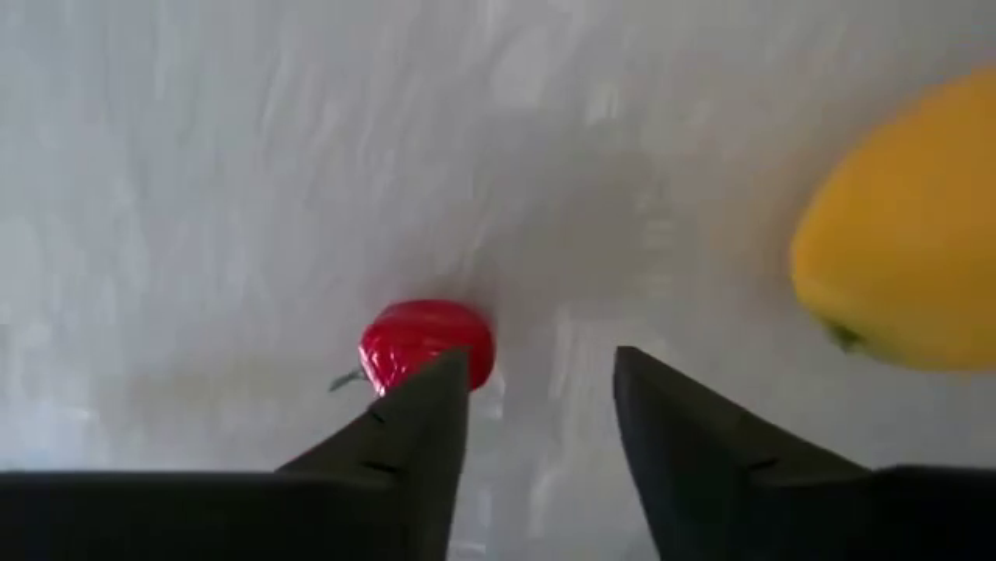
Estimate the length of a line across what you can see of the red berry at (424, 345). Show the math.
True size ≈ 3.7 cm
Edge pixels: (360, 349), (493, 341)
Apparent size = √((493 - 360)² + (349 - 341)²) = 133 px
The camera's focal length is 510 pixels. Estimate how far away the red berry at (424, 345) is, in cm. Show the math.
Distance from the camera = focal length · true size / apparent size = 510 · 3.7 / 133 = 14.2 cm
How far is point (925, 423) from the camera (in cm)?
16.1
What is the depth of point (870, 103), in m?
0.139
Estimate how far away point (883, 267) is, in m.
0.105
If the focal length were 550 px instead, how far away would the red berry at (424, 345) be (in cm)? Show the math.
Distance from the camera = focal length · true size / apparent size = 550 · 3.7 / 133 = 15.3 cm
